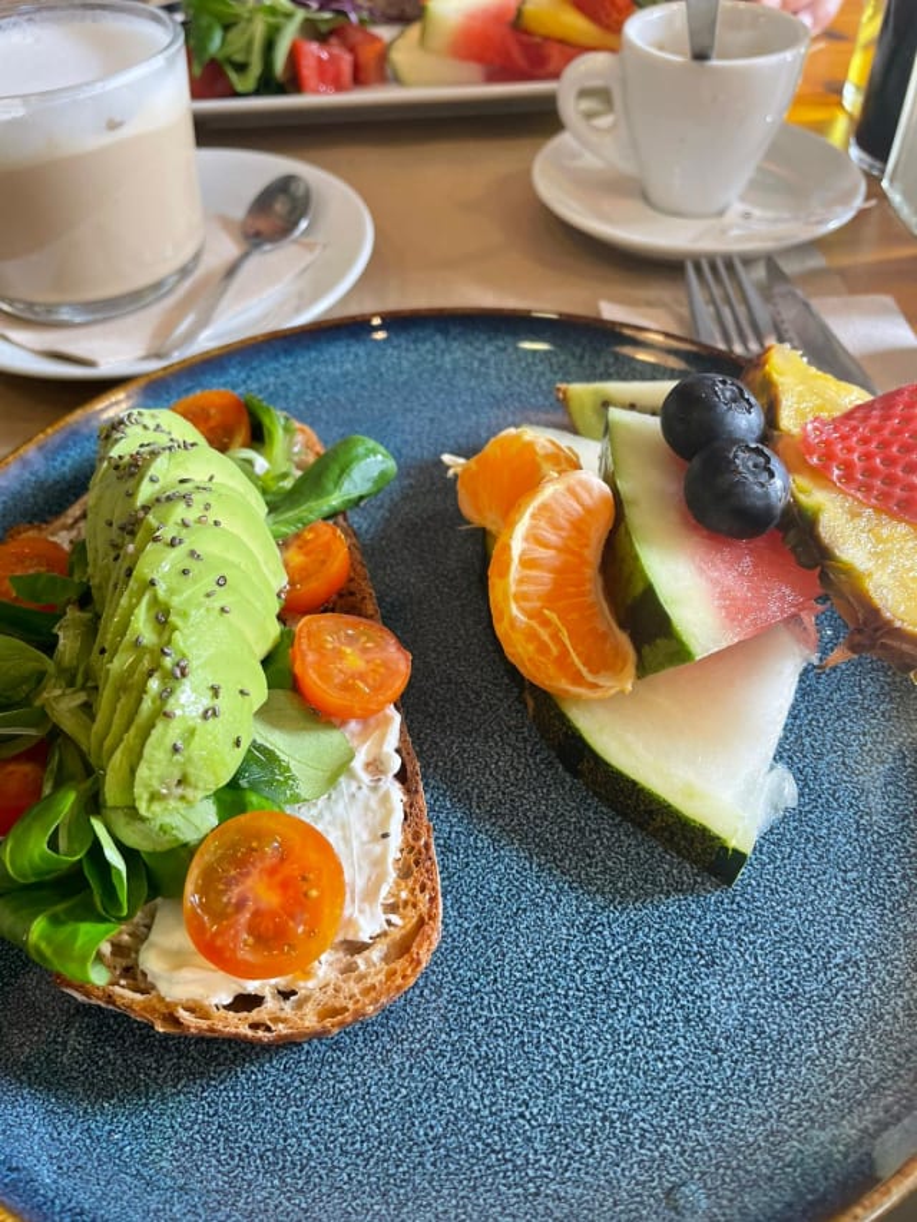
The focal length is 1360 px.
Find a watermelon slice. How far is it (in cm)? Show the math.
Pixel: (687, 560)
Edges: (609, 411), (741, 638)
Size in pixels = √((741 − 609)² + (638 − 411)²) = 263 px
Actual size ≈ 6.4 cm
Distance = focal length × actual size / size in pixels = 1360 × 6.4 / 263 = 33.1 cm
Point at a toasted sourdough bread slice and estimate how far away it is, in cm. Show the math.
Pixel: (344, 963)
Edges: (267, 1040), (348, 525)
Size in pixels = √((348 − 267)² + (1040 − 525)²) = 521 px
Actual size ≈ 11.2 cm
Distance = focal length × actual size / size in pixels = 1360 × 11.2 / 521 = 29.2 cm
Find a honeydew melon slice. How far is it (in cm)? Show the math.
Pixel: (692, 745)
Edges: (583, 782), (787, 714)
Size in pixels = √((787 − 583)² + (782 − 714)²) = 215 px
Actual size ≈ 5.2 cm
Distance = focal length × actual size / size in pixels = 1360 × 5.2 / 215 = 32.9 cm
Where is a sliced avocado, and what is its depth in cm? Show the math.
Pixel: (174, 626)
Edges: (165, 845), (178, 416)
Size in pixels = √((178 − 165)² + (845 − 416)²) = 429 px
Actual size ≈ 9.4 cm
Distance = focal length × actual size / size in pixels = 1360 × 9.4 / 429 = 29.8 cm
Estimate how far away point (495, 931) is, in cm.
30.7
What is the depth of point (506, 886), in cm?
31.4
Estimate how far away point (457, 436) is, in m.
0.419
